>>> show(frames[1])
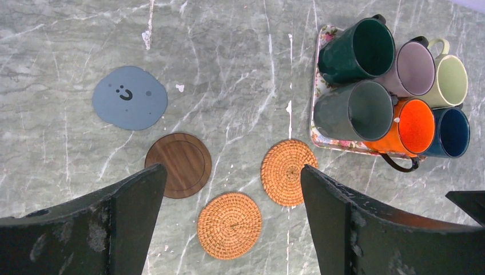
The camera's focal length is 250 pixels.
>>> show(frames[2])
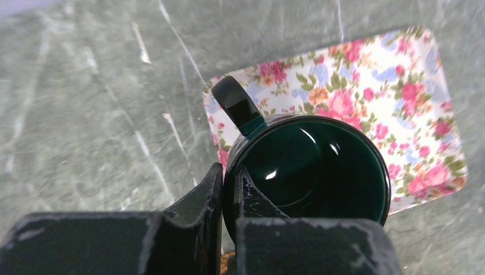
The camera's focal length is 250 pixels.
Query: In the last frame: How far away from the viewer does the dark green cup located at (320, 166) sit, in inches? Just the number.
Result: 7.3
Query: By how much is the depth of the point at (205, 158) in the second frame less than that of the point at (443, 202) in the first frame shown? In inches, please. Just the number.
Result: 10.0
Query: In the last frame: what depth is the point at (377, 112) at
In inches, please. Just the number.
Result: 12.2
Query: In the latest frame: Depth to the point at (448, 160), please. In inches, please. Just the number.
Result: 12.6
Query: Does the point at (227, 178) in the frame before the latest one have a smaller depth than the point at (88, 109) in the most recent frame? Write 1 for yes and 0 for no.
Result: 0
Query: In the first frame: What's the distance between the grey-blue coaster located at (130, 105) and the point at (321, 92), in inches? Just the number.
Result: 12.1
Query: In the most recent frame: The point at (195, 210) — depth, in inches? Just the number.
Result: 3.1
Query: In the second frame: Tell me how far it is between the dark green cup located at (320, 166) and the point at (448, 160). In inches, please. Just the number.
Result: 10.0
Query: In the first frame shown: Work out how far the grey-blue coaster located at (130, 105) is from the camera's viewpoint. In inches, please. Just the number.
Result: 12.8
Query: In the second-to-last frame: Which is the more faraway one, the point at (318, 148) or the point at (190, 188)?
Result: point at (318, 148)
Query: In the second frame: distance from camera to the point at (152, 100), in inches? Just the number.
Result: 11.3
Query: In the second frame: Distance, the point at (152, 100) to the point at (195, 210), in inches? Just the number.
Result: 9.2
